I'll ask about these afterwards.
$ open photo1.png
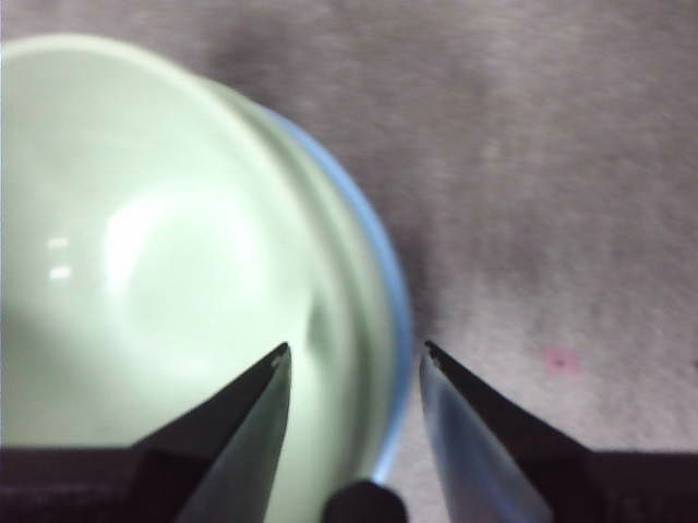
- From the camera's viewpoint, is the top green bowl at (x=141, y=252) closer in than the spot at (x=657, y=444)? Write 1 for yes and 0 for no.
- 0
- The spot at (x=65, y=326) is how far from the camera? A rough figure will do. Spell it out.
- Seventeen centimetres
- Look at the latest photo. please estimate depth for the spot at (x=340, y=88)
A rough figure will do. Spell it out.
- Eighteen centimetres
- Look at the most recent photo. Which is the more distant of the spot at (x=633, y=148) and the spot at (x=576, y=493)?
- The spot at (x=633, y=148)
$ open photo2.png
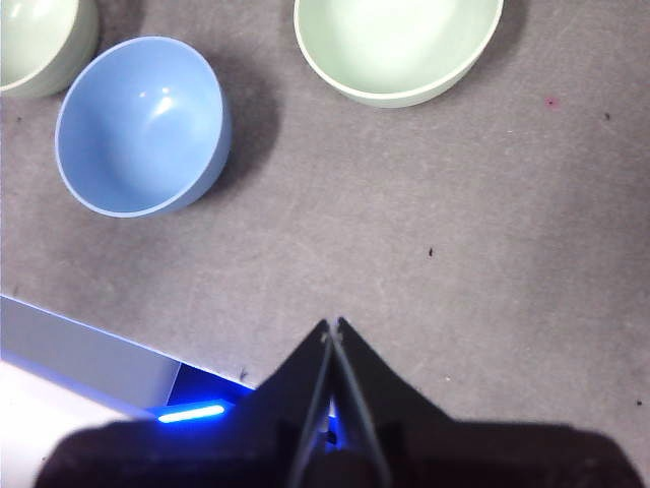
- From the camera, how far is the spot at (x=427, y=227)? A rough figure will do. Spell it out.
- Thirty-three centimetres
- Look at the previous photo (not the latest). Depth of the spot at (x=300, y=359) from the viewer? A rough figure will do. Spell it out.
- Sixteen centimetres
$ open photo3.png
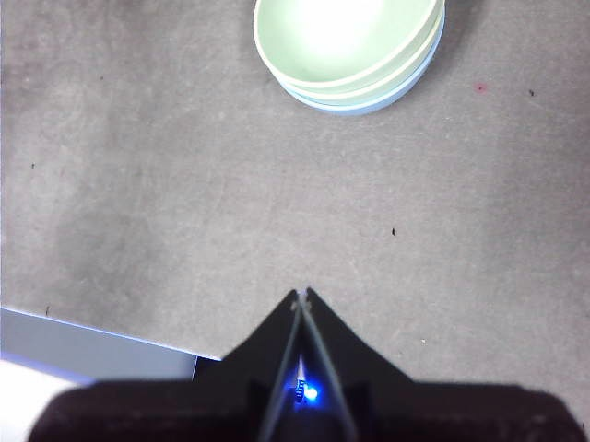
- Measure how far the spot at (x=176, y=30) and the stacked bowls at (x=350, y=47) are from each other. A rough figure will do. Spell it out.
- Nineteen centimetres
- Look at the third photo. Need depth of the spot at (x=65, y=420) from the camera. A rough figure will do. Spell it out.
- Five centimetres
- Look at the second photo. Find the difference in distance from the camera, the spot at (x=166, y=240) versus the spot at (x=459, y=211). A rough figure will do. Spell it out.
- Five centimetres
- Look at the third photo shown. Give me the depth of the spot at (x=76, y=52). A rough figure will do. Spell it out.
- Forty-six centimetres
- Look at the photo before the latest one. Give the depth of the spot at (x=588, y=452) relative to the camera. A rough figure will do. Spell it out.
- Five centimetres
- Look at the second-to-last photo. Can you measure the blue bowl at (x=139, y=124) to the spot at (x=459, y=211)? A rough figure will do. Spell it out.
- Twenty-seven centimetres
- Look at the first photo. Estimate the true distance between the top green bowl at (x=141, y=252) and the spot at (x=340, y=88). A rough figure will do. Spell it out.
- Nine centimetres
